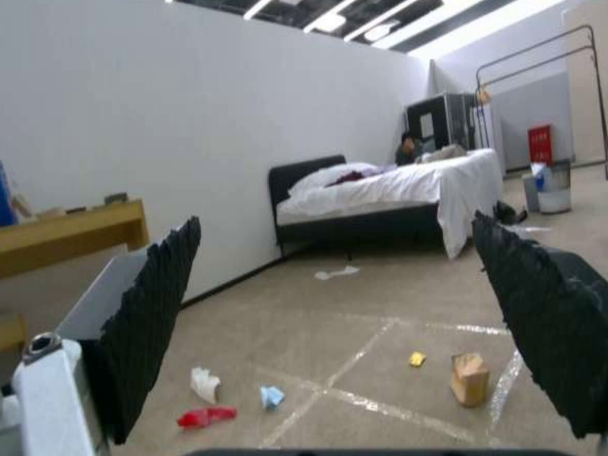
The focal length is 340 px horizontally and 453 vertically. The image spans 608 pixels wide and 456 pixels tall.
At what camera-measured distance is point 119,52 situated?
2795 mm

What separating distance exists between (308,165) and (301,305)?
2.114 metres

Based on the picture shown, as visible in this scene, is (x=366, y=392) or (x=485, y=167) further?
(x=485, y=167)

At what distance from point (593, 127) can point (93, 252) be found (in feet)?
22.560

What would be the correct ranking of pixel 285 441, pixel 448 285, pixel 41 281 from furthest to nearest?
pixel 41 281, pixel 448 285, pixel 285 441

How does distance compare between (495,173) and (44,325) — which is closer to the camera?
(44,325)

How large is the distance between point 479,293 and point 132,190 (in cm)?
261.1

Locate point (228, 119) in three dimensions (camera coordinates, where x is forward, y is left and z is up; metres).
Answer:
(3.487, 0.783, 0.847)

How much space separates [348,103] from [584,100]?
3817 millimetres

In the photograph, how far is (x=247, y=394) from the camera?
1.462 m

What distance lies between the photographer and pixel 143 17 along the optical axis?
9.707ft

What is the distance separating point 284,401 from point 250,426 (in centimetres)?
15.7

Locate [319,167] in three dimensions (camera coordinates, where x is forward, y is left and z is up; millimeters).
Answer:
(4374, -198, 588)

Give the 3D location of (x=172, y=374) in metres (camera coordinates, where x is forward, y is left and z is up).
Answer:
(1.835, 0.717, -0.600)

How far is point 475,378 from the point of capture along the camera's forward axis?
1.053 metres

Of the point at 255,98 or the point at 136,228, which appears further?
the point at 255,98

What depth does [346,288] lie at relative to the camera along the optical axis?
8.032ft

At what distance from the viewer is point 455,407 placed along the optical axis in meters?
1.072

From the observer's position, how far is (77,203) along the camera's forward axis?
98.87 inches

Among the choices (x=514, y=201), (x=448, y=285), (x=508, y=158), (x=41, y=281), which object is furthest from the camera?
(x=508, y=158)

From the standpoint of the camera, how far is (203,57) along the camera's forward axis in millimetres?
3339

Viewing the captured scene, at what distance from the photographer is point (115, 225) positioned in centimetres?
240.8

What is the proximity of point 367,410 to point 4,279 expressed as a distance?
8.011 ft
